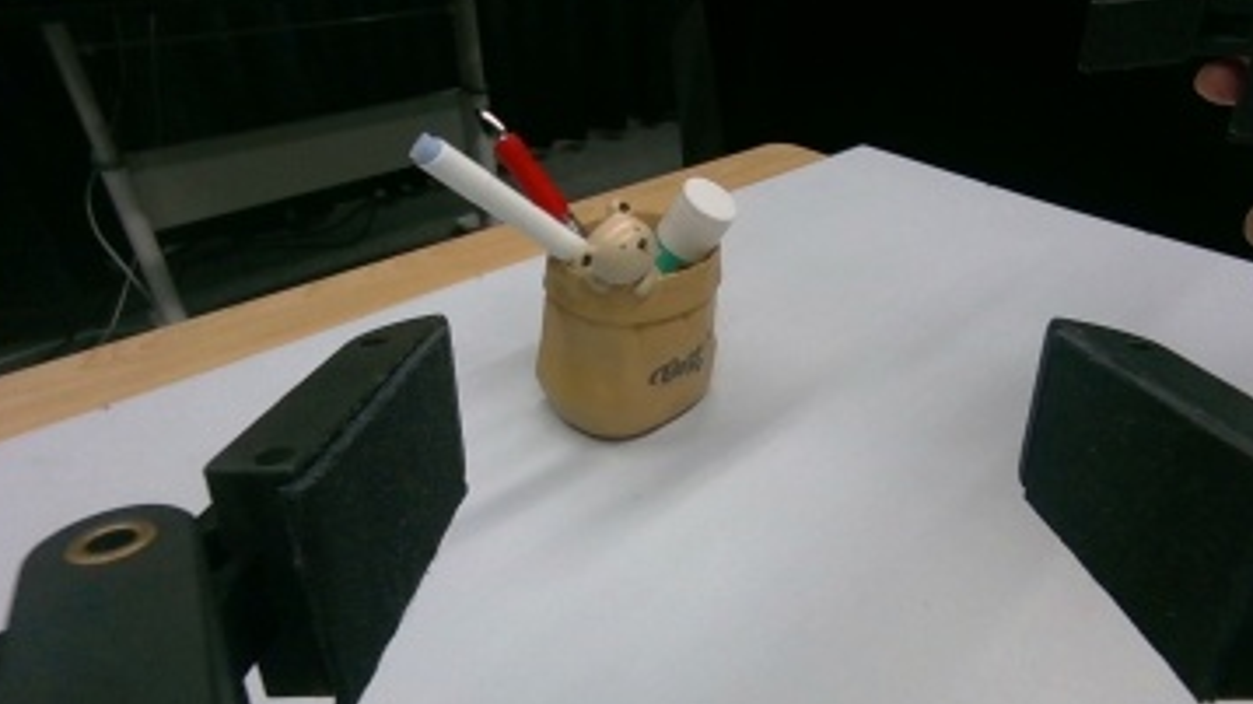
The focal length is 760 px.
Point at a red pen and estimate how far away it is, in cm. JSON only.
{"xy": [512, 152], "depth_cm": 30.7}
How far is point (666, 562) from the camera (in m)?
0.288
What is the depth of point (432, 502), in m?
0.095
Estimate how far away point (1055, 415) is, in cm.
10.2
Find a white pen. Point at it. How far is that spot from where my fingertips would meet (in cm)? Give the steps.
Where the fingertips would meet: pixel (723, 363), depth ≈ 10.8 cm
White pen: pixel (439, 159), depth ≈ 27.4 cm
Ahead = object depth - fingertip depth = 27.4 - 10.8 = 16.6 cm
Right of the fingertips ≈ -9.5 cm
Down from the fingertips ≈ -8.1 cm
Straight-line distance = sqrt(ahead^2 + right^2 + down^2) = sqrt(16.6^2 + (-9.5)^2 + (-8.1)^2) = 20.8 cm
